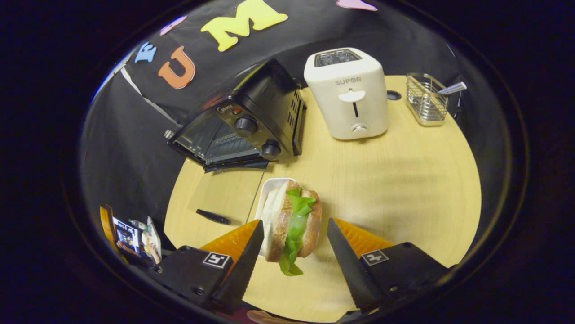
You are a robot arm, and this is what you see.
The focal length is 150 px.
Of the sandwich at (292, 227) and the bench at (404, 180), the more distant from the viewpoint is the bench.
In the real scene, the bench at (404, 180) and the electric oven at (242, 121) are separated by 280 mm, point to point.
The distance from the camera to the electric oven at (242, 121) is 196 mm.
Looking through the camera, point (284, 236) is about 132 mm away.
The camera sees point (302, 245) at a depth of 128 mm.
